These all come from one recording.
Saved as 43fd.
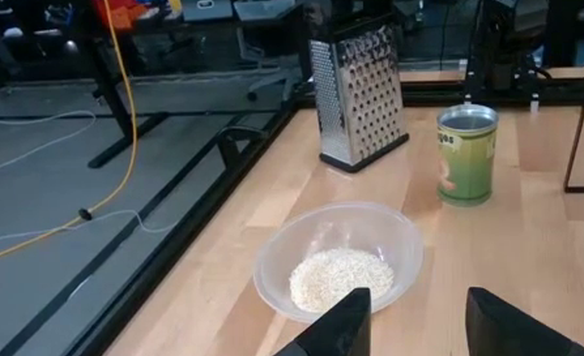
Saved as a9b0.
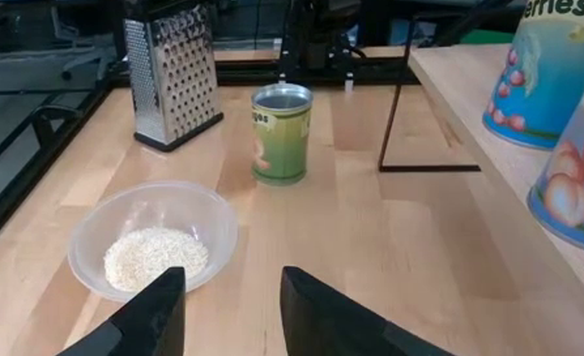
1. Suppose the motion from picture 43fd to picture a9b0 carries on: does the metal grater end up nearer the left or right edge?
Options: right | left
left
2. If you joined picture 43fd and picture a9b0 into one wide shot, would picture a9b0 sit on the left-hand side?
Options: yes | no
no
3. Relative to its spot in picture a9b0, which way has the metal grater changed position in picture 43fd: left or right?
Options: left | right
right
